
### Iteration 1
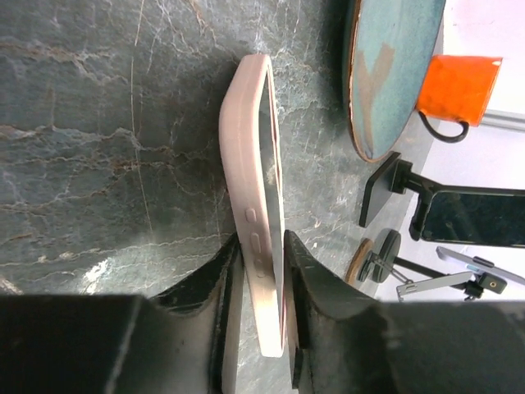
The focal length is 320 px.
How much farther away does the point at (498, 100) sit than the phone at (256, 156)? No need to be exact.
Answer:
0.56 m
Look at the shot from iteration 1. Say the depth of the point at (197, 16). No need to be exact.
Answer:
0.12 m
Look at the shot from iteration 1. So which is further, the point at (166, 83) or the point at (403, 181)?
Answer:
the point at (403, 181)

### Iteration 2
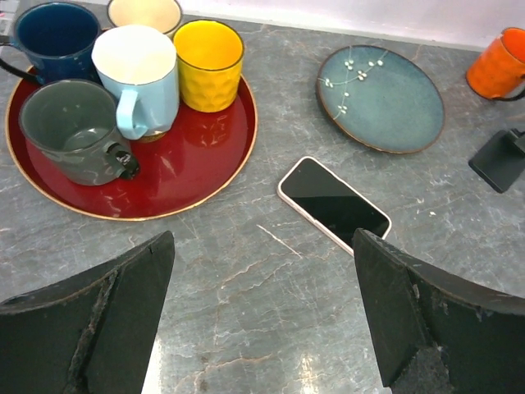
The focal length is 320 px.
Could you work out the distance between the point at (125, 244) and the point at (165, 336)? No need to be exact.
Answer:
0.11 m
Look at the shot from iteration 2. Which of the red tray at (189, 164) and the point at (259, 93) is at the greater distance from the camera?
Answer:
the point at (259, 93)

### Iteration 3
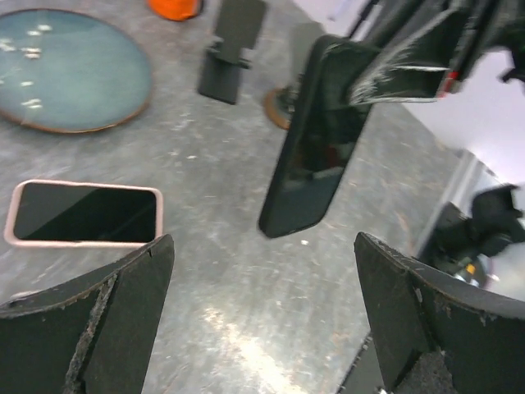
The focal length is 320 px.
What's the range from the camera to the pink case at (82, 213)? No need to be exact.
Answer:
0.36 m
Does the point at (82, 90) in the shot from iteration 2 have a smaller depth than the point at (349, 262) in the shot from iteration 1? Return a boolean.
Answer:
true
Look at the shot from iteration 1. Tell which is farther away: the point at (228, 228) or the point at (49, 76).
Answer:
the point at (228, 228)
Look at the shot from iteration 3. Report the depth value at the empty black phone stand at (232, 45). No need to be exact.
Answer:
0.47 m
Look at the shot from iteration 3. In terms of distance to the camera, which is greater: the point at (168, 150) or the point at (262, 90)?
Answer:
the point at (262, 90)
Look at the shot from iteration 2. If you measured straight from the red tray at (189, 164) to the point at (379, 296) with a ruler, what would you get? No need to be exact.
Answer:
0.34 m
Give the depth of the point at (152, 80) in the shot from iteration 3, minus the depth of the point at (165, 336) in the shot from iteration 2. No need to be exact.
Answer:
0.12 m
